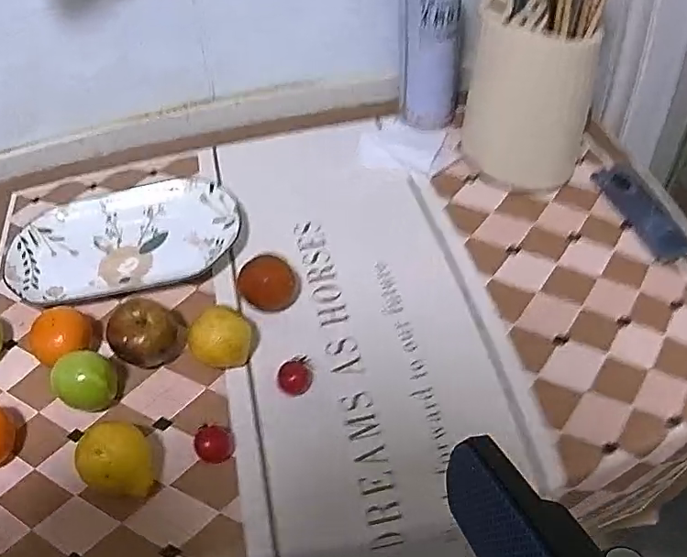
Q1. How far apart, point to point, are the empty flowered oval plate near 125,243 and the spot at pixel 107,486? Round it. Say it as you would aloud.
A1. thirty centimetres

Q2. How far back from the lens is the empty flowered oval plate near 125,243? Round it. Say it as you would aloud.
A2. sixty centimetres

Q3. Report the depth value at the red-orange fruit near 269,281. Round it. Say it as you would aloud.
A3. fifty-two centimetres

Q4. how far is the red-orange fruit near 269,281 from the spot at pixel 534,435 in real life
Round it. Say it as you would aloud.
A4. twenty-eight centimetres

